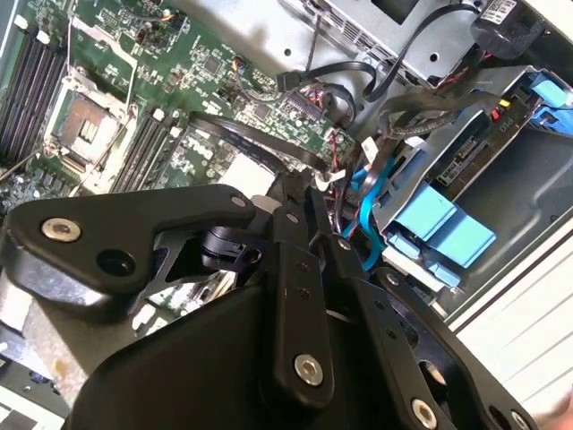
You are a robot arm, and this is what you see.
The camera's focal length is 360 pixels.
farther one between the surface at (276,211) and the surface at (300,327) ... The surface at (276,211).
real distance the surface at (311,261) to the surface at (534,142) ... 23.6 cm.
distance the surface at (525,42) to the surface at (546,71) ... 2.0 cm.
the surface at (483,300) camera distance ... 20.2 cm.
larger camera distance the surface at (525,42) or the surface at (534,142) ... The surface at (534,142).
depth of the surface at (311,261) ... 9.6 cm.
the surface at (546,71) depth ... 16.8 cm.
